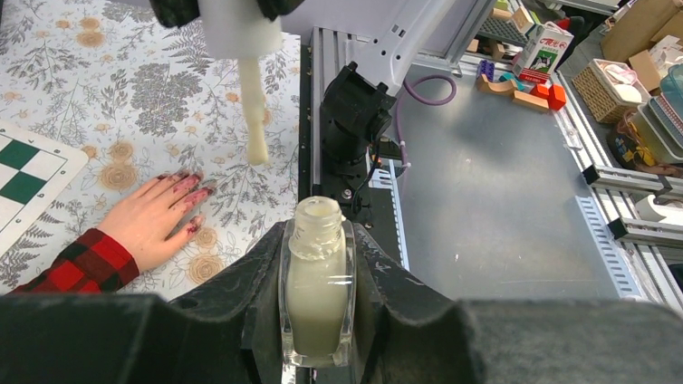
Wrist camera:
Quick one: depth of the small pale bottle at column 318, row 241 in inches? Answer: About 4.0 inches
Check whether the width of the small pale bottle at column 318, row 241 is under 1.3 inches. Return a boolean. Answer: True
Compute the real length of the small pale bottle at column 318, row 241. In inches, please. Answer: About 1.8 inches
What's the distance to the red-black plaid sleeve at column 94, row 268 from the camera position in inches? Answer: About 15.0 inches
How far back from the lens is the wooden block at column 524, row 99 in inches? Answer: About 30.9 inches
